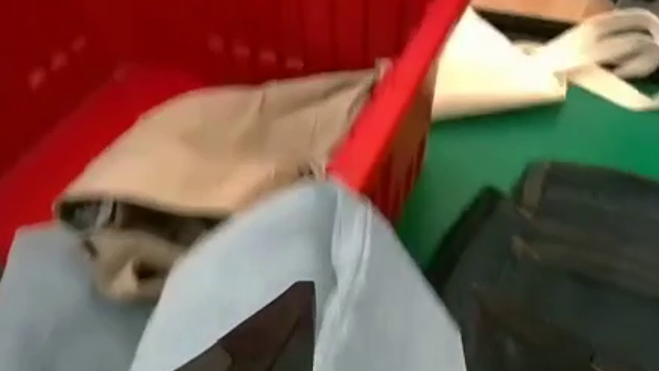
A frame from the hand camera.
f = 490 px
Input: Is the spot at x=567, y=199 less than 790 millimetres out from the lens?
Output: Yes.
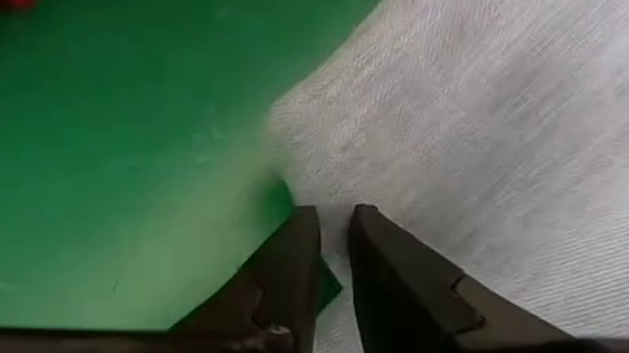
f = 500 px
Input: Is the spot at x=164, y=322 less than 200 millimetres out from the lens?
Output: Yes.
